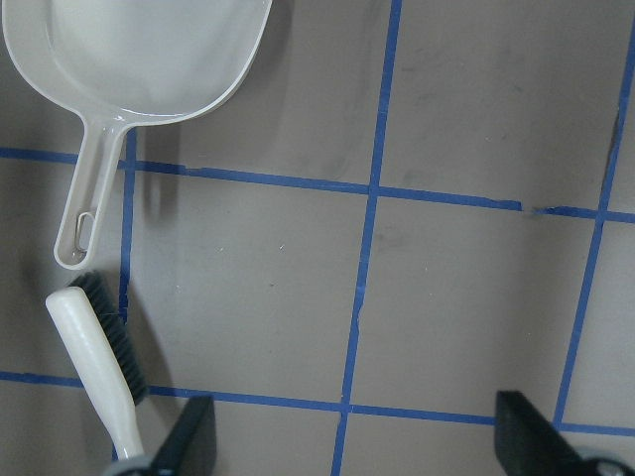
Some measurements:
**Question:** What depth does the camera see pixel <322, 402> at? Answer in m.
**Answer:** 0.500

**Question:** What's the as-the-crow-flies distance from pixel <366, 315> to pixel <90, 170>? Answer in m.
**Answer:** 0.297

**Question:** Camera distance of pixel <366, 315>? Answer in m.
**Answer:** 0.485

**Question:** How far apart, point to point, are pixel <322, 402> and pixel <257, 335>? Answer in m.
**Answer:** 0.104

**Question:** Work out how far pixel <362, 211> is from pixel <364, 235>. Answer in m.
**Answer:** 0.025

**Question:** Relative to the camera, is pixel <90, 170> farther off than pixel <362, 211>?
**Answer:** No.

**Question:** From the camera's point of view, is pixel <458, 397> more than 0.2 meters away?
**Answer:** Yes.

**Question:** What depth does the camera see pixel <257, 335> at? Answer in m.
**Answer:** 0.487

